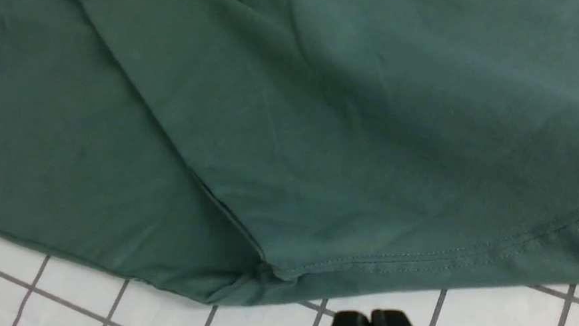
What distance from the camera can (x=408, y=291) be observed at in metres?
0.262

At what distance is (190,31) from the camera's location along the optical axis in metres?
0.347

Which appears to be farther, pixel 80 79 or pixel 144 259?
pixel 80 79

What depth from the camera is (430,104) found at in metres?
0.289

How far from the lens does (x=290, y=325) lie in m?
0.273

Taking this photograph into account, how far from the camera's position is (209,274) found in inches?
11.14

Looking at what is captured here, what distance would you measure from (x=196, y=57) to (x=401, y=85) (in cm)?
11.5

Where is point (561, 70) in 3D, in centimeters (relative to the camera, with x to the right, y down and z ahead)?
(12.7, -4.4, 27.6)

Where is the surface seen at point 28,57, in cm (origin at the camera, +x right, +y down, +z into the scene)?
(-15.2, -6.2, 37.8)

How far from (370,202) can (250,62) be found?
10.4cm

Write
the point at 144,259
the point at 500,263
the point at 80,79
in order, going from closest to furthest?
the point at 500,263 → the point at 144,259 → the point at 80,79

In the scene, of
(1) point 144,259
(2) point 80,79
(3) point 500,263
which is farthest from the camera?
(2) point 80,79

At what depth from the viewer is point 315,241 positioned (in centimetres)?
27.5

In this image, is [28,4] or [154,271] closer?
[154,271]

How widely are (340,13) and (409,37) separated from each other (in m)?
0.040

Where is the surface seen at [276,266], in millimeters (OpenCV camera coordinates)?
(-6, 46, 267)

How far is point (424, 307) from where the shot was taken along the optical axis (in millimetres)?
258

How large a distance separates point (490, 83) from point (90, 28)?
231 millimetres

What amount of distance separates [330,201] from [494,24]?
0.120 m

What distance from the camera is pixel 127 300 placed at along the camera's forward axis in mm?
301

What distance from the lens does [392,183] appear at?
27.9 cm
